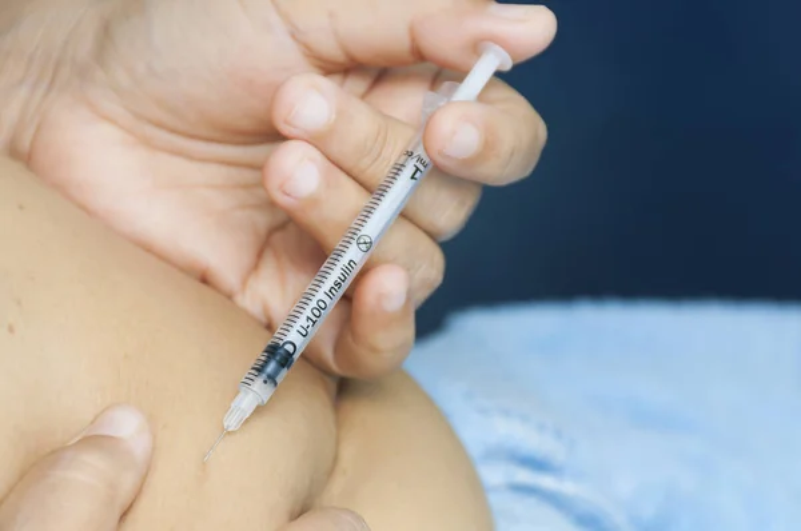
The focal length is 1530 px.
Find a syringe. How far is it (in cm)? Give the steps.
Position in the image: (353, 251)
Edges: (204, 459), (493, 47)
Size in pixels = √((493 - 204)² + (459 - 47)²) = 503 px
Physical size ≈ 10.3 cm
Distance = focal length · physical size / size in pixels = 1530 · 10.3 / 503 = 31.3 cm
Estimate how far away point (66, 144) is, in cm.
33.6
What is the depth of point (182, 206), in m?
0.343
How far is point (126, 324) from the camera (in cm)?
29.1
